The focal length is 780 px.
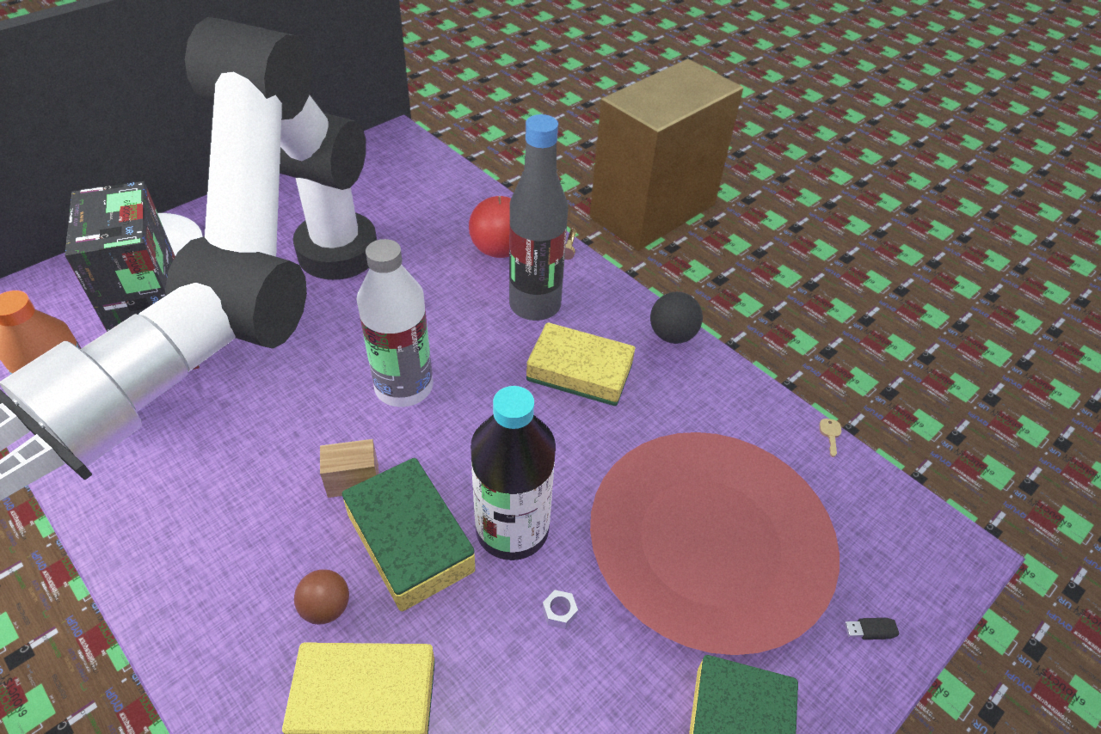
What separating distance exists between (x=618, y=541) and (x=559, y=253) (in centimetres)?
30.8

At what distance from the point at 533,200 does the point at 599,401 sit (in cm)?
21.4

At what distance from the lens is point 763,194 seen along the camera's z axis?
7.082 feet

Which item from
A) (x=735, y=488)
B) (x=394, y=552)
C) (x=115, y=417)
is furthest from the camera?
(x=735, y=488)

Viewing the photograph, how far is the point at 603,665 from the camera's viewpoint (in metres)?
0.628

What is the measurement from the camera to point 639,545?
69.5cm

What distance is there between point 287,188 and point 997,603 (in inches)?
53.38

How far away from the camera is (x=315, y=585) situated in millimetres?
617

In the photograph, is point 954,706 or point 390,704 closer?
point 390,704

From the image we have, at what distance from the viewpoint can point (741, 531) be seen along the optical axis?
709 millimetres

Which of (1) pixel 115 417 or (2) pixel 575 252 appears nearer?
(1) pixel 115 417

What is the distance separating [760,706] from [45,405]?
544 millimetres

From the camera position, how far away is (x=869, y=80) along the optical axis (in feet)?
8.560

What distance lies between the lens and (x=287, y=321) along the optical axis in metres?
0.638

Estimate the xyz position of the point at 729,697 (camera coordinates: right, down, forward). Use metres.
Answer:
(0.135, 0.249, 0.588)

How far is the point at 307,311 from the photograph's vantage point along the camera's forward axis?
0.876 metres

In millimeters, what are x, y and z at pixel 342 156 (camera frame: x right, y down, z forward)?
(-215, -218, 810)
